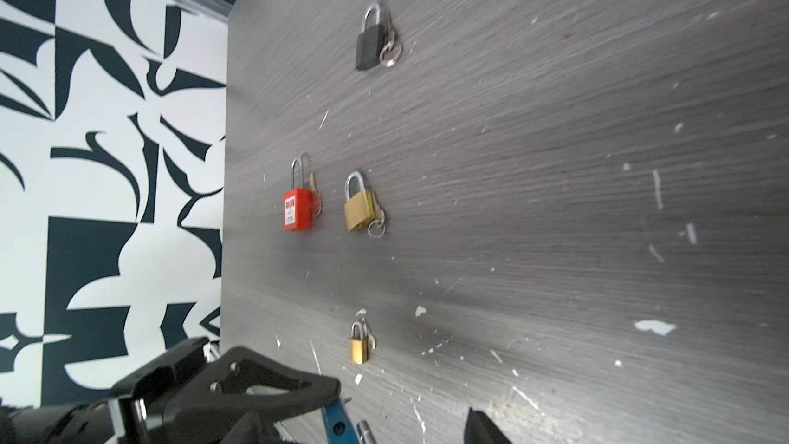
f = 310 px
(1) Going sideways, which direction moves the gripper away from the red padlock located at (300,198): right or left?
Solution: right
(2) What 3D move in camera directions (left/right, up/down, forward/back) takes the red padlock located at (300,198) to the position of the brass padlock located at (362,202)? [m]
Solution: right 0.076 meters, down 0.016 meters, back 0.085 meters
